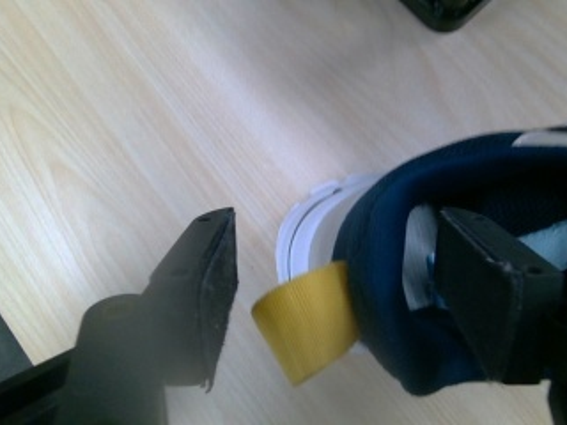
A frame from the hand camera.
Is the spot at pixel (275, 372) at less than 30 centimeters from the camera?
yes
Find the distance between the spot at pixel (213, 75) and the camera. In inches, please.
Its depth is about 8.1 inches.
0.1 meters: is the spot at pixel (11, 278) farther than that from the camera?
yes
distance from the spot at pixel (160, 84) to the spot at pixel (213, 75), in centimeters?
roughly 3.0 centimeters
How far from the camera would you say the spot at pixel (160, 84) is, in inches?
The spot at pixel (160, 84) sits about 8.3 inches away.
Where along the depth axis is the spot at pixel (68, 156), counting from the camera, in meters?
Estimated at 0.216 meters.
